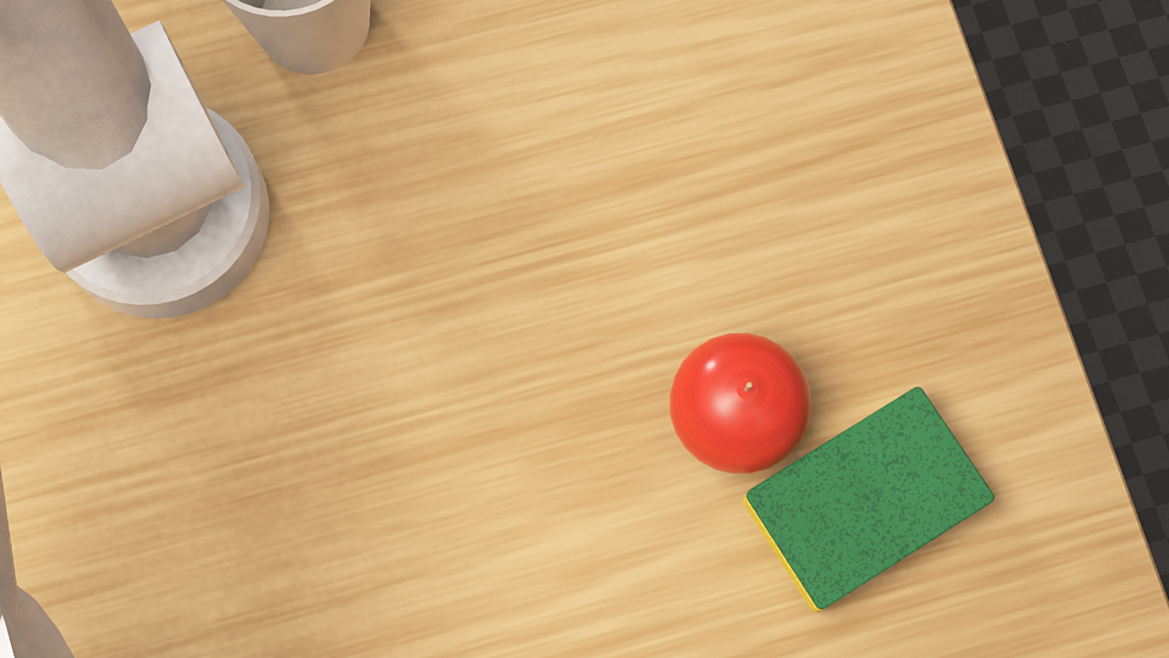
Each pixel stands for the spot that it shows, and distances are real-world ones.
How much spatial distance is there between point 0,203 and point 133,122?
0.187 meters

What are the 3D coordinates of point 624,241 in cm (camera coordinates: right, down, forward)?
(2.1, -4.6, 87.5)

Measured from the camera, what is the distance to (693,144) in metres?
0.889

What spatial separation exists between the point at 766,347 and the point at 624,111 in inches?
6.62

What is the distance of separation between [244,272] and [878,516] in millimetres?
346

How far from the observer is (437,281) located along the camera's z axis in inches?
34.19

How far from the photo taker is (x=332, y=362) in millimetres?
857

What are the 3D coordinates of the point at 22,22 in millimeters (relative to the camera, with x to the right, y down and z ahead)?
(-220, -120, 649)

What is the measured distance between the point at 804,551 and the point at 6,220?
1.473 ft

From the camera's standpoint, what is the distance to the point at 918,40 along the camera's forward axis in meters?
0.906

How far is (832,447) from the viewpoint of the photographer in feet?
2.706

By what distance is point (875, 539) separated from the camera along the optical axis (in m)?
0.814

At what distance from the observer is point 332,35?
84.3 centimetres

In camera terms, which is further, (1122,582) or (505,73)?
(505,73)

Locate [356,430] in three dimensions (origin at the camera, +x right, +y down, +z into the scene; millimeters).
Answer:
(-116, 52, 848)

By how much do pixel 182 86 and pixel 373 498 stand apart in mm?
231

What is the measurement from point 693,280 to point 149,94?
0.967 feet

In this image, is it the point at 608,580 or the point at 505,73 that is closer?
the point at 608,580

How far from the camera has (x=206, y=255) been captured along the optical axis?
2.735 feet

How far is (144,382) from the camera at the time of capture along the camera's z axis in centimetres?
85.3
